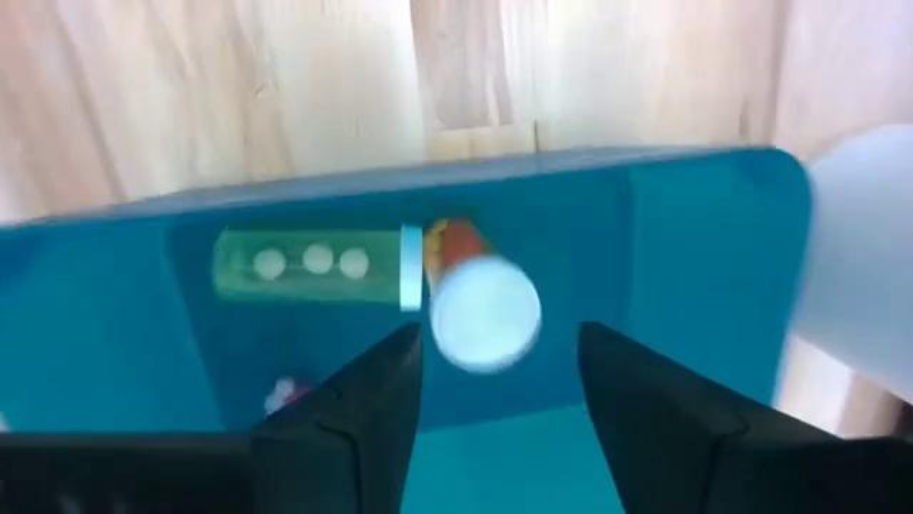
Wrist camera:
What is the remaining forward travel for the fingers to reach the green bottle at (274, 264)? 4.3 centimeters
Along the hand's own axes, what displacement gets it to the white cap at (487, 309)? left: 0.4 centimeters, then up: 0.7 centimeters, then forward: 0.0 centimeters
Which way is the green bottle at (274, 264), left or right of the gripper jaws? left
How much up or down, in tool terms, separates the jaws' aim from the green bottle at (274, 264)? up: 0.2 centimeters
